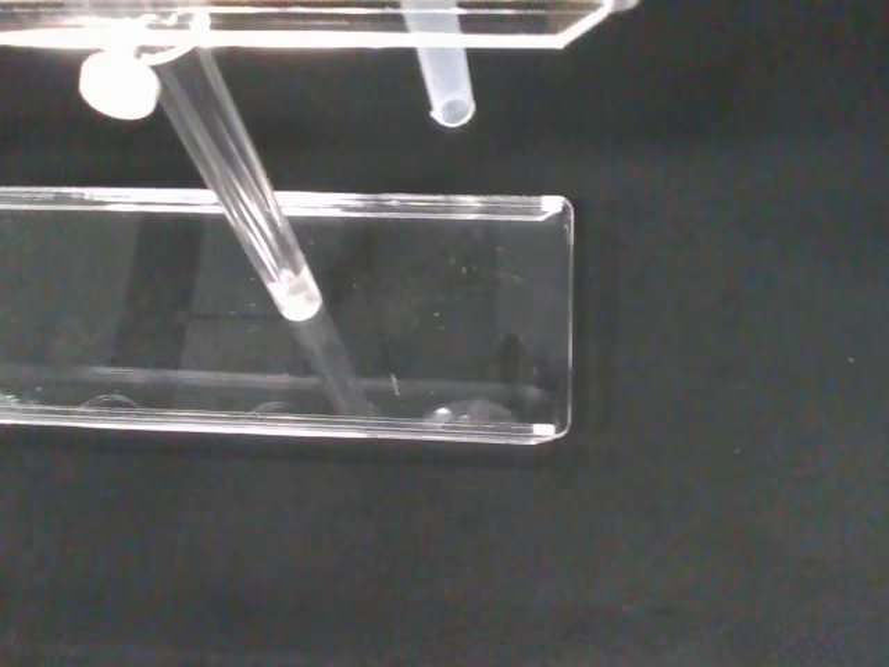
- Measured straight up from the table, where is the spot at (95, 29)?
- about 7.0 inches
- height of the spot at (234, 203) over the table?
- about 3.1 inches
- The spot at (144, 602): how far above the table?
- about 0.0 inches
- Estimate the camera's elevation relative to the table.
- about 11.0 inches
